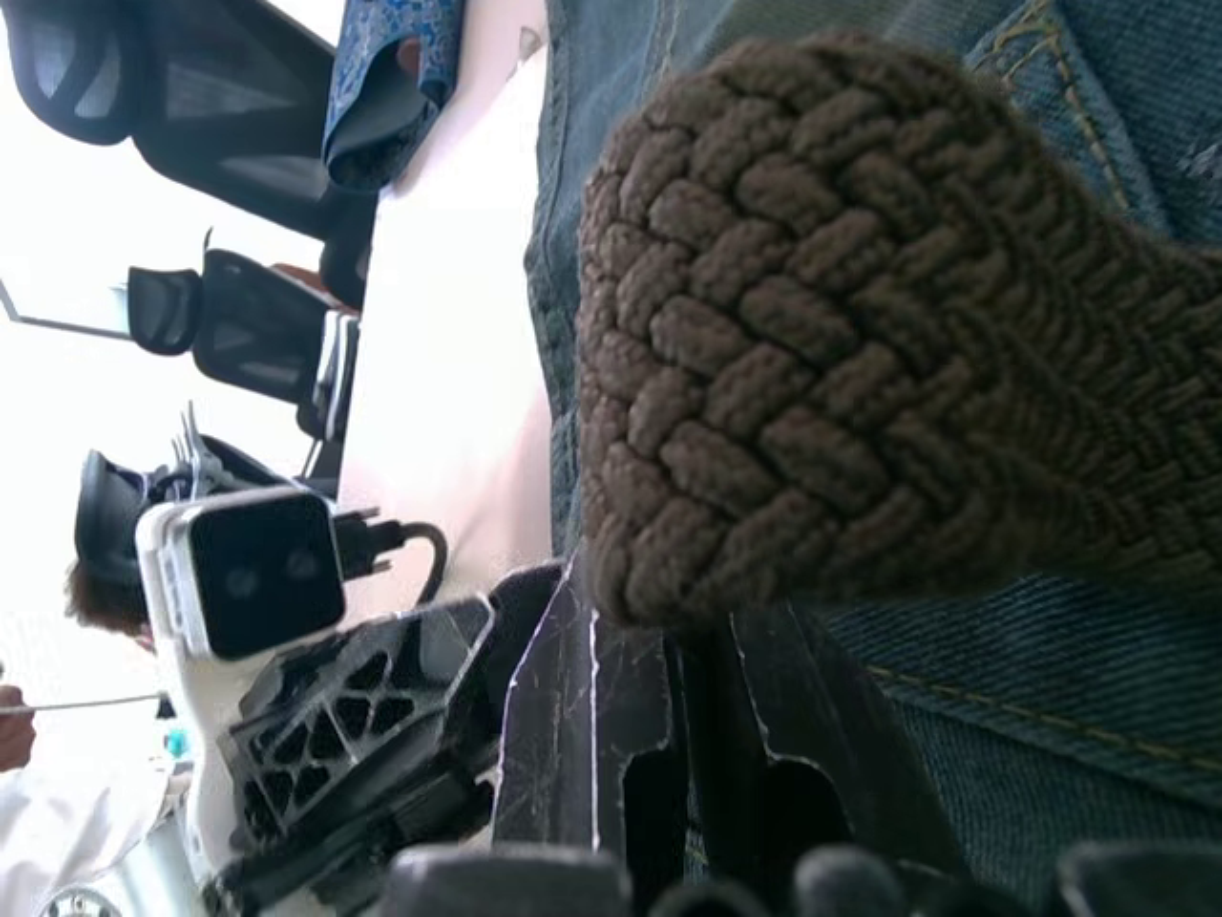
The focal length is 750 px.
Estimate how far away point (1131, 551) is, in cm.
7.2
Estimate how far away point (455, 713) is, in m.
0.127
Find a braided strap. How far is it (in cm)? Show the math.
Pixel: (888, 371)
Edge pixels: (886, 47), (911, 597)
Size in pixels = √((911 − 886)² + (597 − 47)²) = 551 px
Actual size ≈ 4.5 cm
Depth = focal length × actual size ÷ size in pixels = 750 × 4.5 ÷ 551 = 6.1 cm
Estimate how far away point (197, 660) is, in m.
0.187
